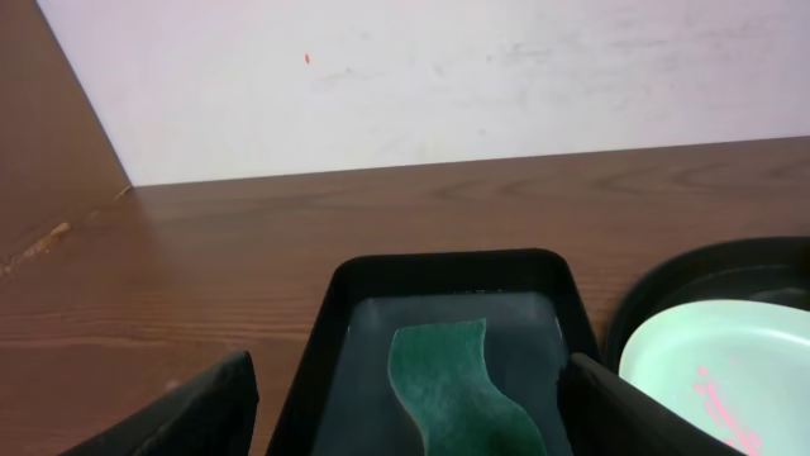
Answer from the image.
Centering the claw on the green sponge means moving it 3.6 cm right and 12.4 cm down.
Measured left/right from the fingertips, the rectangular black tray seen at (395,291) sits 1.1 cm left.
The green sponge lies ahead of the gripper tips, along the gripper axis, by 8.8 cm.
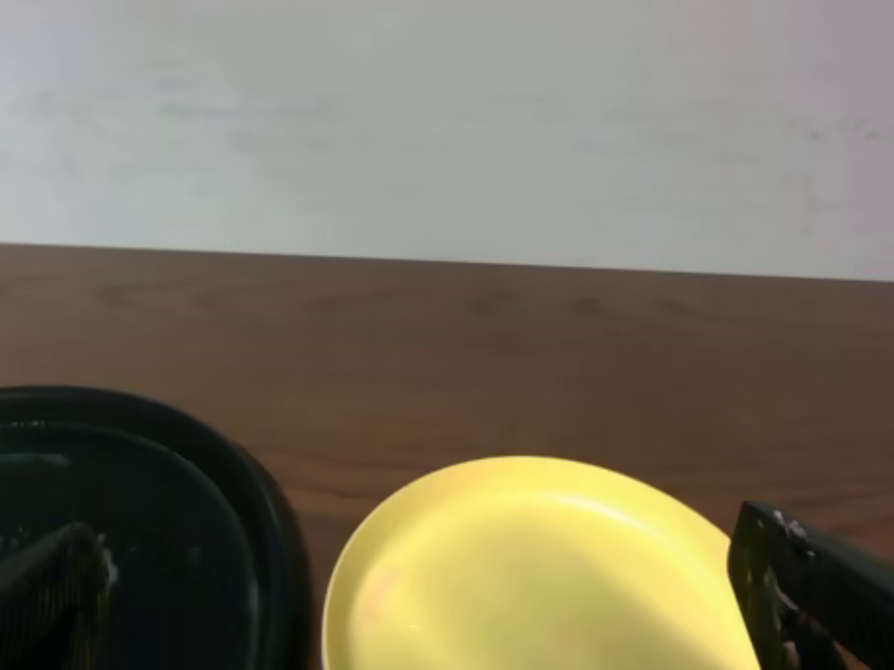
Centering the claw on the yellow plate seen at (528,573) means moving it 5.9 cm right and 15.2 cm down.
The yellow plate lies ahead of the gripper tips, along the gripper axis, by 15.0 cm.
